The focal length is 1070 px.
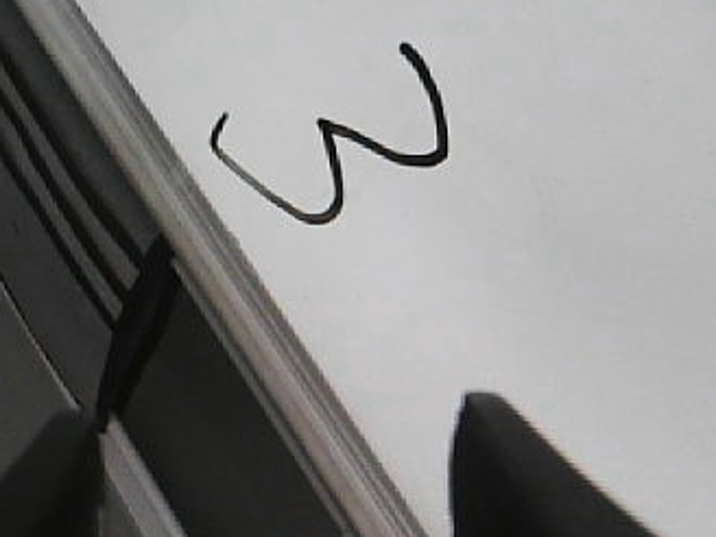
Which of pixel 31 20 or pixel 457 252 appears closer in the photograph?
pixel 457 252

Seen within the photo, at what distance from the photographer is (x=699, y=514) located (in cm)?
28.1

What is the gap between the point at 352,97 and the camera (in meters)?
0.313

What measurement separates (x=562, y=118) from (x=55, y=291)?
1.331 ft

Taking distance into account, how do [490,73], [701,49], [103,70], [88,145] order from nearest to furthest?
[701,49] → [490,73] → [103,70] → [88,145]

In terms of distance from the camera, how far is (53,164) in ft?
1.694

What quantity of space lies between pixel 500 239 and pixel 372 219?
1.59 inches

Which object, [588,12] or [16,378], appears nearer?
[588,12]

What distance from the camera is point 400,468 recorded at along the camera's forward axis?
324 millimetres

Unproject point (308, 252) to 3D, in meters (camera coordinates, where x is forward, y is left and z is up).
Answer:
(0.329, 0.015, 0.005)

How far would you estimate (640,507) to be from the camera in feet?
0.949

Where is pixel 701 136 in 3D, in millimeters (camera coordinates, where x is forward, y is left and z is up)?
(266, -83, 32)

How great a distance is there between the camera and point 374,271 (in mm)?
318

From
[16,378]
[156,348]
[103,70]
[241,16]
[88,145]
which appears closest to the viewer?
[241,16]

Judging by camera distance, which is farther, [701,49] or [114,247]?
[114,247]

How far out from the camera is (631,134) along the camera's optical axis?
0.901 ft

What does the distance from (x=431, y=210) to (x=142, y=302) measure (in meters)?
0.236

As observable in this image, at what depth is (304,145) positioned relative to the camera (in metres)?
0.324

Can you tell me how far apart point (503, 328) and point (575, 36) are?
0.081 meters

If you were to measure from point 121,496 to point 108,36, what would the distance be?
0.437 meters

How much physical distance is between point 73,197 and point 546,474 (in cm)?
44.7

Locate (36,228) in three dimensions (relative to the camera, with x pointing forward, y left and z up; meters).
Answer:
(0.587, 0.180, 0.022)

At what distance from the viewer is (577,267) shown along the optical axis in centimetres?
28.7
